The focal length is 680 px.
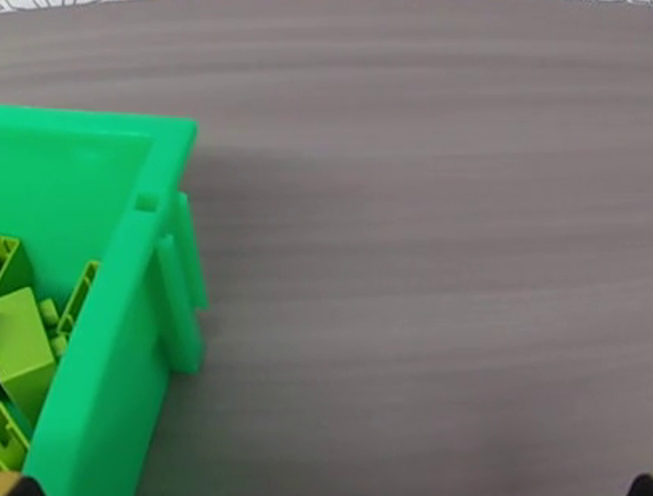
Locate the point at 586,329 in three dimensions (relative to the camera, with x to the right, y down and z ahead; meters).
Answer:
(0.094, 0.031, 0.231)

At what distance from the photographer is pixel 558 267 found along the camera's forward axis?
0.251 meters

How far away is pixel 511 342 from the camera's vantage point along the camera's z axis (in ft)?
0.750

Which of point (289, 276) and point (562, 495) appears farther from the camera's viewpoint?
point (289, 276)

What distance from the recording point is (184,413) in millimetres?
210

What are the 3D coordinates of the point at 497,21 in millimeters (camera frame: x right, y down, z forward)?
(101, -133, 374)

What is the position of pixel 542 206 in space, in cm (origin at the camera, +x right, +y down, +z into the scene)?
(9.0, -1.7, 27.3)

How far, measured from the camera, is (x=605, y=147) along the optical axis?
298 millimetres

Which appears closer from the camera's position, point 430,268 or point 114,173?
point 114,173

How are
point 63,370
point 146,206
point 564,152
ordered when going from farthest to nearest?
1. point 564,152
2. point 146,206
3. point 63,370

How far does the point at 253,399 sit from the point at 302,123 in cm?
14.2

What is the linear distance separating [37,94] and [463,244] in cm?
22.8

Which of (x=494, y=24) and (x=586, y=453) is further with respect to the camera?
(x=494, y=24)

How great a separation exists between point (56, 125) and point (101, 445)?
0.310 feet

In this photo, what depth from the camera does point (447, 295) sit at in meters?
0.242

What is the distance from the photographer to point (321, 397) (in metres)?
0.215

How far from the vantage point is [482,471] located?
19.6cm

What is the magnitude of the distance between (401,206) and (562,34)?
0.596 ft

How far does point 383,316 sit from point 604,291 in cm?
8.6

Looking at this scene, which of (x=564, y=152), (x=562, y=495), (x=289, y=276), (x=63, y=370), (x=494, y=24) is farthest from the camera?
(x=494, y=24)

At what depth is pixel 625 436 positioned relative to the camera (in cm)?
20.1

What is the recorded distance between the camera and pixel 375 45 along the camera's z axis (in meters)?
0.352

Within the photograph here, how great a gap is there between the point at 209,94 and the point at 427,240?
0.133 metres
